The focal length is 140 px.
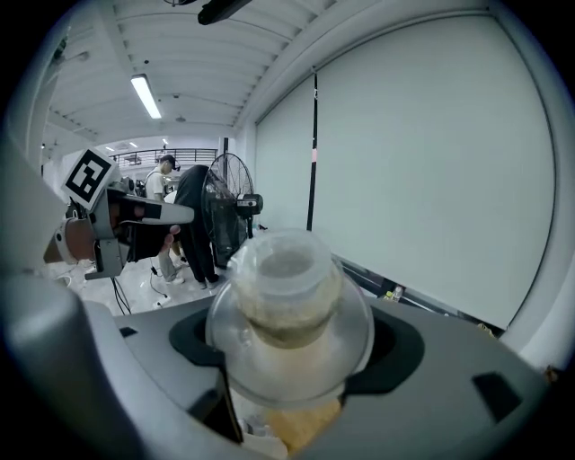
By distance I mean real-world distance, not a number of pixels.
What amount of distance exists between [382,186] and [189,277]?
2.440 metres

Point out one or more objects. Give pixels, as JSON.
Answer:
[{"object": "small clear plastic container", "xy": [287, 314]}]

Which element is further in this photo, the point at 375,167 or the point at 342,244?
the point at 342,244

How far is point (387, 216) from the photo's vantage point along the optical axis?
76.5 centimetres

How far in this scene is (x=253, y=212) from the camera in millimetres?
1027

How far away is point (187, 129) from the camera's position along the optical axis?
2.372 meters

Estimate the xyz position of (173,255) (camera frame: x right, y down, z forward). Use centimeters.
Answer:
(-215.6, 50.0, 205.9)

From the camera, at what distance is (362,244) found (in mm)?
940

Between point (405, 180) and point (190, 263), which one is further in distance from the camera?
point (190, 263)

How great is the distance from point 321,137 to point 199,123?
3.298m

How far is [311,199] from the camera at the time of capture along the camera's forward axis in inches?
52.88

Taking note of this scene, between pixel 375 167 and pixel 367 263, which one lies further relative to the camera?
pixel 367 263

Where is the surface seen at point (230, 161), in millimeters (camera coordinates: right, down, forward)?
(-448, -512, 921)

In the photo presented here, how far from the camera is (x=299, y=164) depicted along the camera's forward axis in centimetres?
142.8

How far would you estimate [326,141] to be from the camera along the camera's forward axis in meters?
1.077

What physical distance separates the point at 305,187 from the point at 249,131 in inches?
81.57

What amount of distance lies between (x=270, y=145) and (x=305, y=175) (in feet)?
3.428

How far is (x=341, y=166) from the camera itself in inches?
39.43
